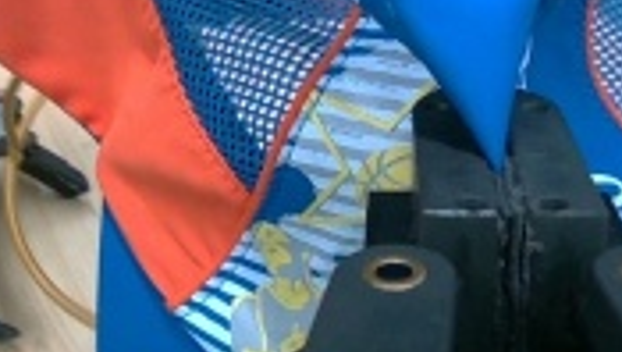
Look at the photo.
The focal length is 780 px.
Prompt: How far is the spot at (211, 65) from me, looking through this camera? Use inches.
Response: roughly 5.4 in

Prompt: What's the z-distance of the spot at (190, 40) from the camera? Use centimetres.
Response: roughly 13.8 cm

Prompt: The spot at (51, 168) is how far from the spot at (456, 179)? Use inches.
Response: roughly 17.2 in

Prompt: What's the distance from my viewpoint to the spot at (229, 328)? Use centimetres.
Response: roughly 13.5 cm

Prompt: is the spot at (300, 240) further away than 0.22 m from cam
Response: no

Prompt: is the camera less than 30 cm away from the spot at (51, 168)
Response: no

